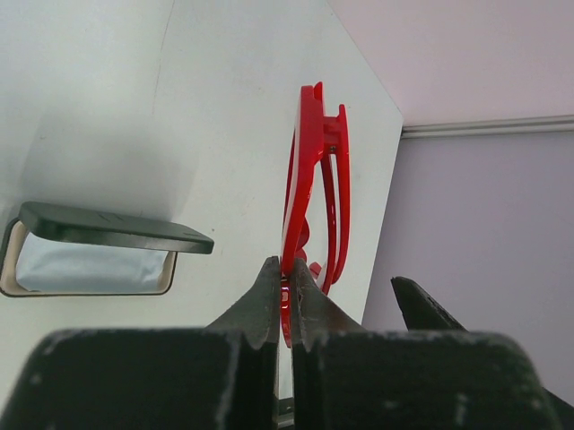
Input: Tell me the depth offset from pixel x=247, y=124 to pixel x=535, y=285.
[A] 24.1cm
[B] 14.5cm
Output: A
Input: Which of pixel x=541, y=116 and pixel x=131, y=178 is at the front, depth-wise?
[A] pixel x=541, y=116
[B] pixel x=131, y=178
Output: B
Input: Tell me how far into the scene pixel x=186, y=355 sits, measured from the camera.
[A] 0.8cm
[B] 1.3cm
[C] 3.3cm
[D] 2.1cm
Output: C
Input: Work out how far pixel x=96, y=242 is from the camera's viewpoint.
[A] 48.4cm
[B] 27.1cm
Output: B
Input: Under 40cm from the camera, pixel x=22, y=159?
[A] No
[B] Yes
Output: B
Input: Can you estimate how far pixel x=22, y=159 is from pixel x=131, y=178?
[A] 19.6cm
[B] 9.6cm
Output: B
